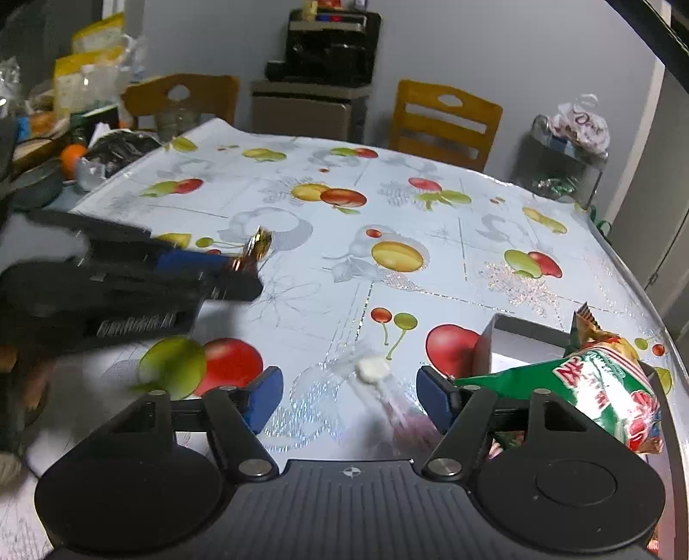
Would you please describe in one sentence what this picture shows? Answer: A black gripper is in front of a table with a fruit-patterned tablecloth, with a small clear-wrapped item and a box of snacks on it, and wooden chairs and a black machine in the background.
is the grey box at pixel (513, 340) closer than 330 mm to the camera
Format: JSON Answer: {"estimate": true}
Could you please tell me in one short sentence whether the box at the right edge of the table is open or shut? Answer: The box is open at the top.
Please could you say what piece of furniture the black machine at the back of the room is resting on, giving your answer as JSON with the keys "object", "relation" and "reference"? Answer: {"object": "black machine", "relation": "on", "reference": "grey cabinet"}
